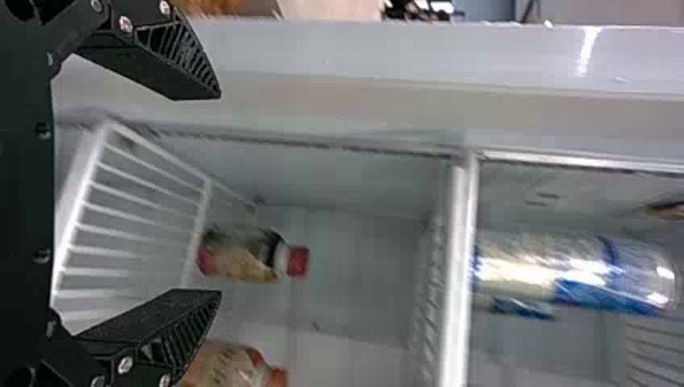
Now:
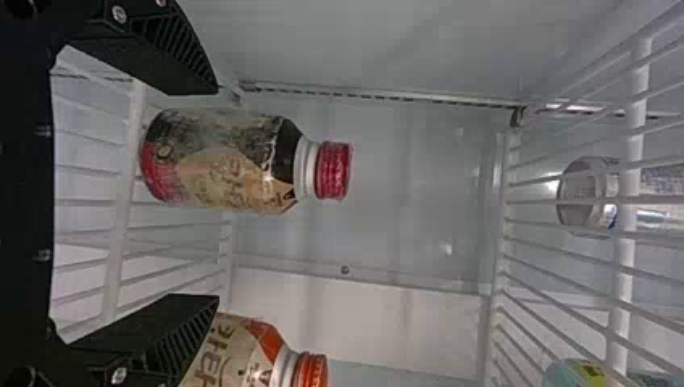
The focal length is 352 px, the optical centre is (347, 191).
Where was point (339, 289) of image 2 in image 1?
[310, 338]
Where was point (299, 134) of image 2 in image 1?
[278, 240]
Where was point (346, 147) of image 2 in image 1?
[304, 248]
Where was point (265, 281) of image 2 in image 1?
[261, 331]
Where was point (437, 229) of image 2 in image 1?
[379, 299]
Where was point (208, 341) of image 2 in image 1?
[221, 354]
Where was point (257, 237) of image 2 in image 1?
[258, 300]
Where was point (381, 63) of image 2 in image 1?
[333, 197]
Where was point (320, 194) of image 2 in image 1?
[289, 273]
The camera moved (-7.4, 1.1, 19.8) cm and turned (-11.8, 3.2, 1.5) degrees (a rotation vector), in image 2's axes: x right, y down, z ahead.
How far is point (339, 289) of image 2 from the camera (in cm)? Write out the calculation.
Match in image 1: (310, 338)
Lens distortion: small
Corrected for the turn = (310, 338) rotated by (11.8, -3.2, -1.5) degrees = (296, 260)
Parallax in x = 296 − 339 = -43 px
Pixels from centre = 296 − 347 = -51 px
Depth = (focal length × move right − pixels from centre × move ahead) ÷ parallax = (352 × (-7.4) − (-51) × 19.8) ÷ (-43) = (-2604.8 − (-1009.8)) ÷ (-43) = -1595 ÷ (-43) = 37.1 cm
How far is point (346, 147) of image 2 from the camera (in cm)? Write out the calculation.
Match in image 1: (304, 248)
Lens distortion: small
Corrected for the turn = (304, 248) rotated by (11.8, -3.2, -1.5) degrees = (285, 177)
Parallax in x = 285 − 346 = -61 px
Pixels from centre = 285 − 347 = -62 px
Depth = (focal length × move right − pixels from centre × move ahead) ÷ parallax = (352 × (-7.4) − (-62) × 19.8) ÷ (-61) = (-2604.8 − (-1227.6)) ÷ (-61) = -1377.2 ÷ (-61) = 22.6 cm
